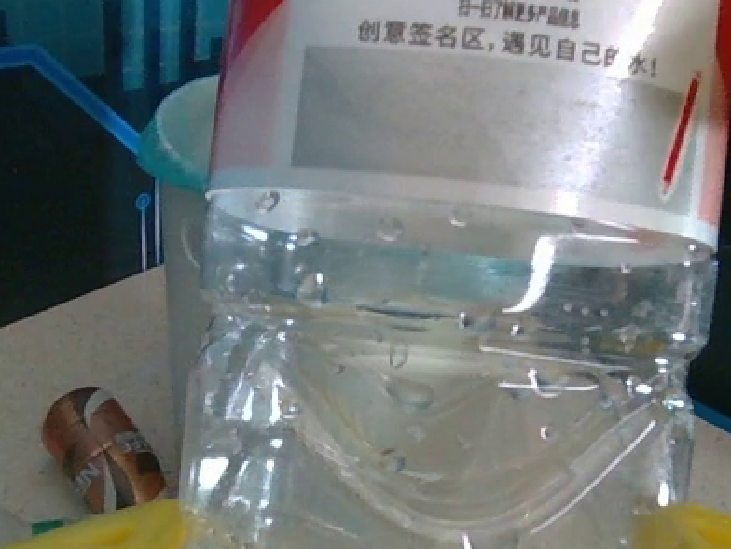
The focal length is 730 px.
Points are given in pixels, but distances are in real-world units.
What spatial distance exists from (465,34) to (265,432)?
0.163 feet

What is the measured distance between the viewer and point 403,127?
0.252ft

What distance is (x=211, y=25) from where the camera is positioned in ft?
2.477

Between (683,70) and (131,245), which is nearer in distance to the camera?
(683,70)

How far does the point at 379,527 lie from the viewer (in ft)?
0.262

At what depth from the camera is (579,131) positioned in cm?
7.6

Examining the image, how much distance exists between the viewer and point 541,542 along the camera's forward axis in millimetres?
79

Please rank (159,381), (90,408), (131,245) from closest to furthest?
(90,408), (159,381), (131,245)

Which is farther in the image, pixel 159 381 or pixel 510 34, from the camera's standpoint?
pixel 159 381

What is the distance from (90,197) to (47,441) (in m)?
0.271

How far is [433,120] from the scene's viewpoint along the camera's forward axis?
3.00 inches

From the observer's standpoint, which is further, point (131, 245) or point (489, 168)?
point (131, 245)

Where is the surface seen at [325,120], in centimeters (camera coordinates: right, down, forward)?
(-0.4, -1.7, 8.0)

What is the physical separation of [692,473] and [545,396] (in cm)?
68.0

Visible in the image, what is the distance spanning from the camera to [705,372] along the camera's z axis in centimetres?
77.1

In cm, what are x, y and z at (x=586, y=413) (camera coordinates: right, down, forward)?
(2.6, 1.6, 8.3)

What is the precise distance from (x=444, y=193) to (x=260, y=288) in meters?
0.026

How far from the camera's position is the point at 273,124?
0.084m

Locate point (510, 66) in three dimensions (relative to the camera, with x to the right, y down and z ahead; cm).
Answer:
(1.5, -2.2, 7.5)

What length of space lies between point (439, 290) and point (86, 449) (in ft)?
1.653

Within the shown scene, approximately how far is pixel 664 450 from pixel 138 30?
2.296 feet

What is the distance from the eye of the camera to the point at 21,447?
1.913 feet

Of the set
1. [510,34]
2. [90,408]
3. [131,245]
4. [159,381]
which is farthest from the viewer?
[131,245]
